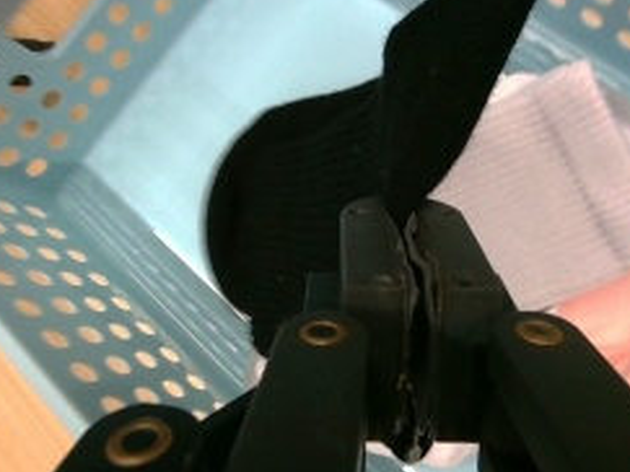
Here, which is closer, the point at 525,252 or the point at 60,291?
the point at 525,252

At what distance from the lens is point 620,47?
7.54 inches

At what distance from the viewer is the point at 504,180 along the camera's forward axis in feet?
0.624

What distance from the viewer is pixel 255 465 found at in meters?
0.052

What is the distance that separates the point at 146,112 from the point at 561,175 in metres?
0.181

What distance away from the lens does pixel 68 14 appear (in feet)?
0.957

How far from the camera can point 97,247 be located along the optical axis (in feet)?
0.836

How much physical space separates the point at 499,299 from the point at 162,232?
0.199m

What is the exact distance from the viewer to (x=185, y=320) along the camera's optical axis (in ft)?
0.791

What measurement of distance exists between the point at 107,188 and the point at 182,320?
7.3cm

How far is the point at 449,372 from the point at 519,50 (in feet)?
0.583

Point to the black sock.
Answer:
(356, 182)

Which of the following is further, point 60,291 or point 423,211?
point 60,291

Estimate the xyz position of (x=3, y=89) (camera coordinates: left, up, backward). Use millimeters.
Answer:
(117, 55, -215)

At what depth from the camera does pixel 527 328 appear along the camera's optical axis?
0.236 ft

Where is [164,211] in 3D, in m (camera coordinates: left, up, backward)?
(0.066, 0.011, -0.254)

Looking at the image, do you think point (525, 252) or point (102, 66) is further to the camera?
point (102, 66)

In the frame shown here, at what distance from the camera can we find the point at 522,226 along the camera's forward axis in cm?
18.6
